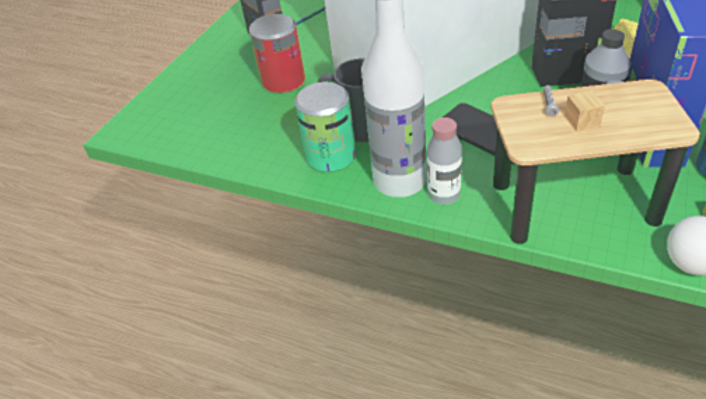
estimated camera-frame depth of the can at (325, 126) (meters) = 0.88
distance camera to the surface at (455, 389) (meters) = 1.52
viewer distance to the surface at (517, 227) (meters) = 0.79
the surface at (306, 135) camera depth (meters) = 0.90
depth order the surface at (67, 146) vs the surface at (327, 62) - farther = surface at (67, 146)
